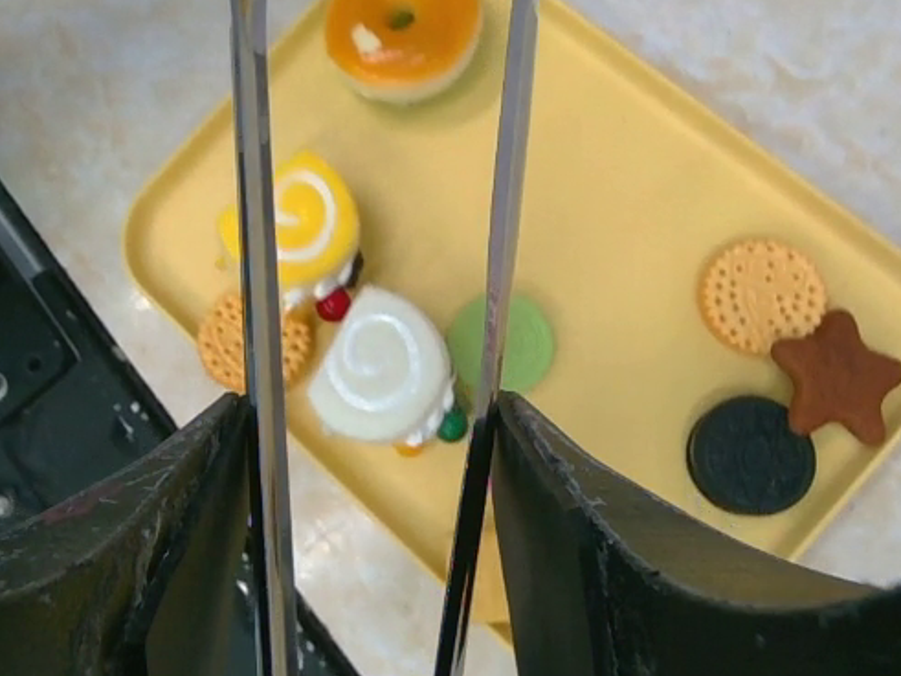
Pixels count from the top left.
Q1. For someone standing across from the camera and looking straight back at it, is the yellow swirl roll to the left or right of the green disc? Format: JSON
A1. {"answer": "right"}

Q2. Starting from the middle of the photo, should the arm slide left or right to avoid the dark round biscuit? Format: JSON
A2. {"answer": "left"}

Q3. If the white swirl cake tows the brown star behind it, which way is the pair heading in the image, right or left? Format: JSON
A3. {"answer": "left"}

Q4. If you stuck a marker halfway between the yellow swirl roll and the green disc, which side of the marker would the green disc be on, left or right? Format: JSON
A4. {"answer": "right"}

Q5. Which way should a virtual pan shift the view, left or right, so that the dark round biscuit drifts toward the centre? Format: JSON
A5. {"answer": "right"}

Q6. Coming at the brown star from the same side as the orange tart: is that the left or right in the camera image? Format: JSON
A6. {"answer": "left"}

